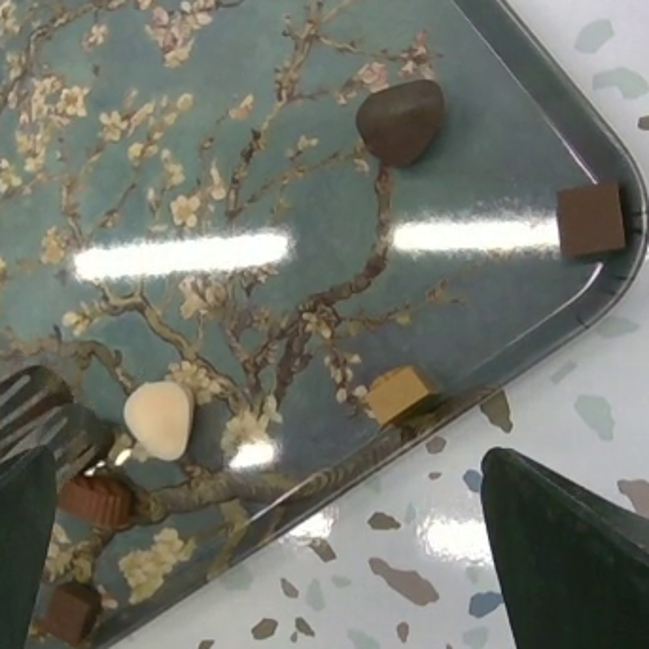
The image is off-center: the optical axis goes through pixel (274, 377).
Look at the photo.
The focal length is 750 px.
Q: From the spot where the gripper fingertips meet, where is the brown square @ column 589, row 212? I want three numbers in inches, along the camera axes x right, y down, z forward.
A: (4.4, -3.0, 4.3)
Q: Work out the vector from the gripper's fingertips to the dark heart, giving x, y, z in inches along the camera axes x right, y down, z forward.
A: (1.9, -4.4, 4.9)
